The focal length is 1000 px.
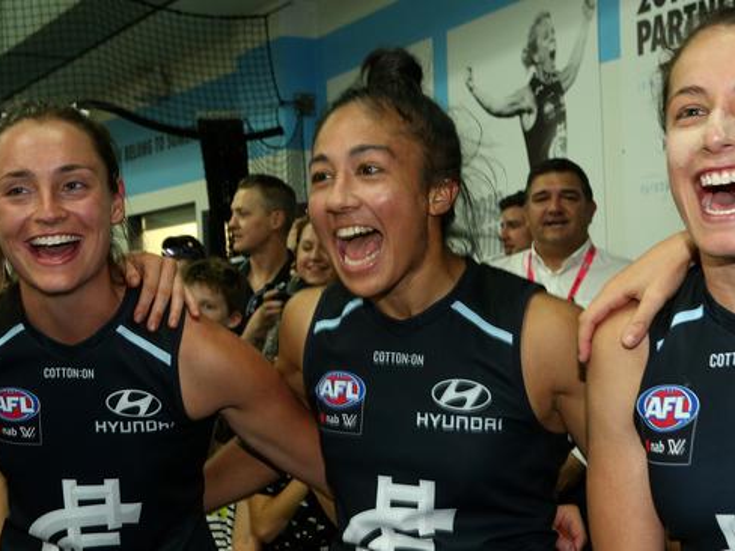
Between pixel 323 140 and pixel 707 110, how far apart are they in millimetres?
933

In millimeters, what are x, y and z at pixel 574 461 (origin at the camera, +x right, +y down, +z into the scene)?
(673, 604, 3238)

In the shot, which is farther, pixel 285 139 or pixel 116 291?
pixel 285 139

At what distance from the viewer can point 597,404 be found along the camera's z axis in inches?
73.5

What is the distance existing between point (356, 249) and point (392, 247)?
99mm

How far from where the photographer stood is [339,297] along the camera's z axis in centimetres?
249

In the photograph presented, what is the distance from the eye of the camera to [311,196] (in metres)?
2.35

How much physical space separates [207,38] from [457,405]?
29.7 ft

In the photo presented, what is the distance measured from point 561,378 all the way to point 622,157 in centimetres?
433

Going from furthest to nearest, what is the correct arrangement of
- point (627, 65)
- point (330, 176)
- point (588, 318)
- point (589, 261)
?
point (627, 65) → point (589, 261) → point (330, 176) → point (588, 318)

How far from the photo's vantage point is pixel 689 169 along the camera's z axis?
1714mm

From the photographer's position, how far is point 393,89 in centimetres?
240

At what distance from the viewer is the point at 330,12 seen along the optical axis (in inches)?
371

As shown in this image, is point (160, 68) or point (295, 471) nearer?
point (295, 471)

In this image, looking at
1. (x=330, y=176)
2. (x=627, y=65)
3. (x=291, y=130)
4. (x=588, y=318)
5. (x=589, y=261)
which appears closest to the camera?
(x=588, y=318)

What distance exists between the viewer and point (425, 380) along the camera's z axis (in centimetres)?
220

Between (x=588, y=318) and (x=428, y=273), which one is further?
(x=428, y=273)

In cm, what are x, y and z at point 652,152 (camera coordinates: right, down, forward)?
(170, -73, 593)

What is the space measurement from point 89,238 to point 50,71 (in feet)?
32.5

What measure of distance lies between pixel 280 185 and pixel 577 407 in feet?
12.2

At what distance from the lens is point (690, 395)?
67.4 inches

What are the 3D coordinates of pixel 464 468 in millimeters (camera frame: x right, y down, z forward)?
(204, 407, 2105)

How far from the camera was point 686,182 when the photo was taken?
172 centimetres
